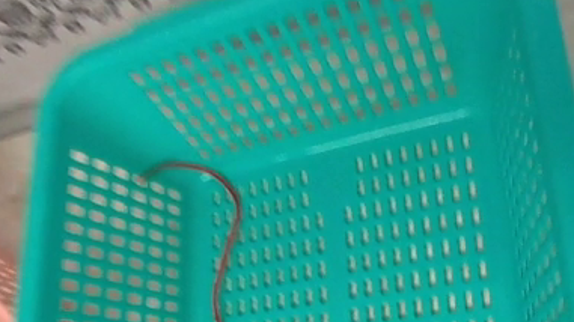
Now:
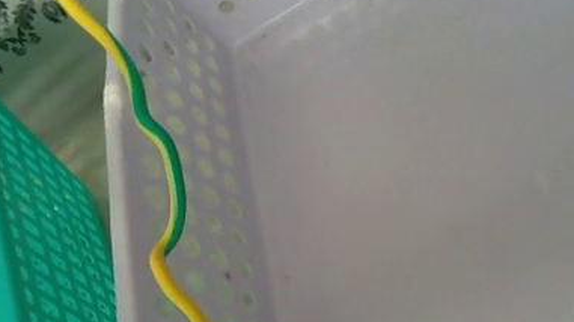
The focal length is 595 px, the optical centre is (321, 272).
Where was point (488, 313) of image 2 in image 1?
out of view
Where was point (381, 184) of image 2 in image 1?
out of view
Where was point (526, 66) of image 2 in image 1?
out of view
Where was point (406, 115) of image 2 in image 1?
out of view
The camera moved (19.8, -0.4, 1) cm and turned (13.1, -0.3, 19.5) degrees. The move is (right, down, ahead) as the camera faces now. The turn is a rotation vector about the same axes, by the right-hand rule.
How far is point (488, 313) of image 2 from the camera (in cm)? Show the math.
Same point in image 1: out of view, so can't triangulate
Depth: about 20.9 cm
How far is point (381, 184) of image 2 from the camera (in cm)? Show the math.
Same point in image 1: out of view, so can't triangulate
Depth: about 24.6 cm
